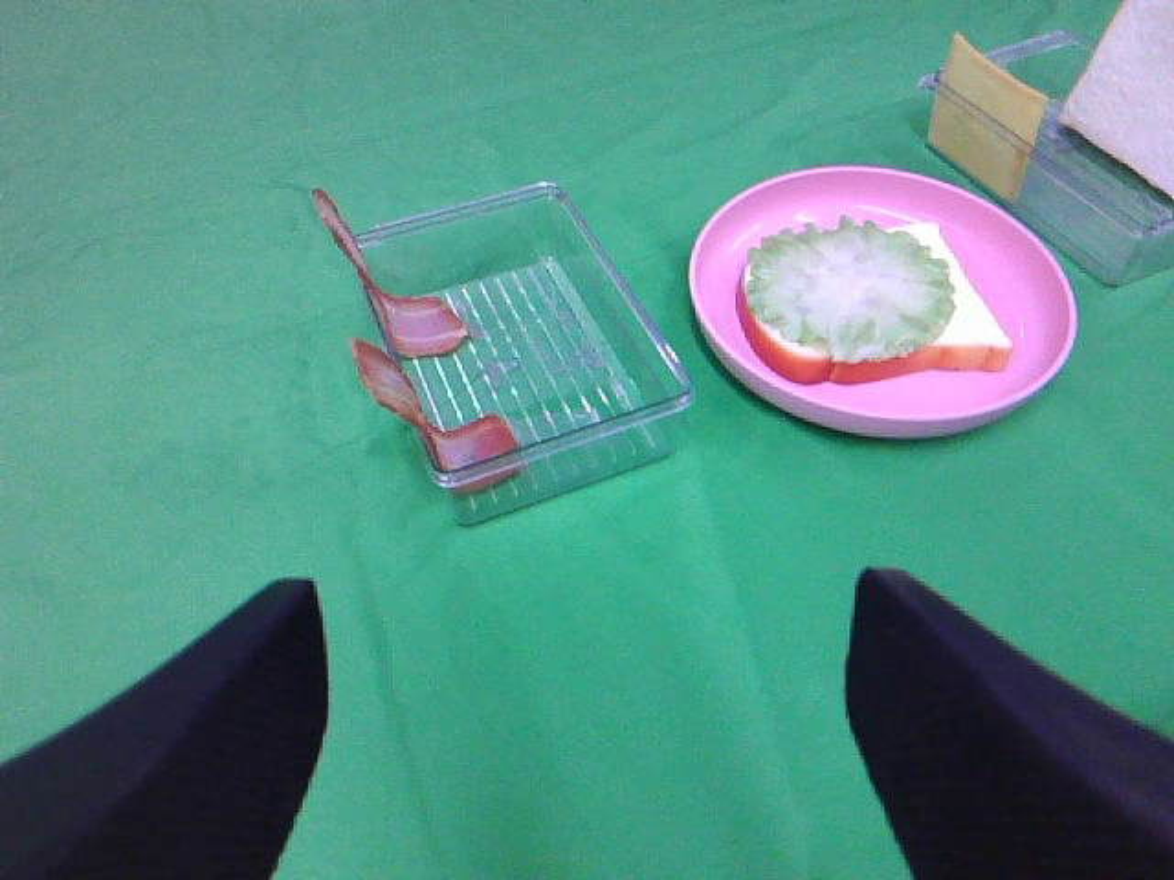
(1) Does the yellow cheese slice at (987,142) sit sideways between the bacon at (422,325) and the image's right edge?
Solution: Yes.
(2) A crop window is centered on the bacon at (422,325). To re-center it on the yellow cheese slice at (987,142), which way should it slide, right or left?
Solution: Right.
